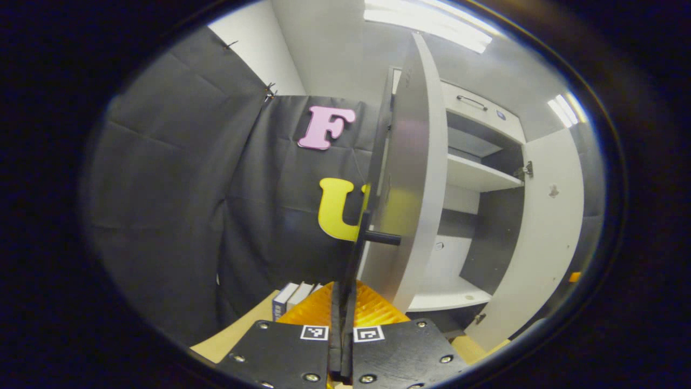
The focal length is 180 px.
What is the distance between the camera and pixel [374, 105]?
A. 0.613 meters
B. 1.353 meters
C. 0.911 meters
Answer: C.
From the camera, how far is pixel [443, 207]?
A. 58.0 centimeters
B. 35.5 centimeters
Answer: A.
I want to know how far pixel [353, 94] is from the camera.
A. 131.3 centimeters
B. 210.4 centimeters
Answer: B.
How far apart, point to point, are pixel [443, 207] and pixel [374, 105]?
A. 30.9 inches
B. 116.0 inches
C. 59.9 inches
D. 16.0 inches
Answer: A.
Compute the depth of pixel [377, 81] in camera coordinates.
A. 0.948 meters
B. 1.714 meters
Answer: B.
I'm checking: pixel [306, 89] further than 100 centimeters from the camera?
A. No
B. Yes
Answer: B.
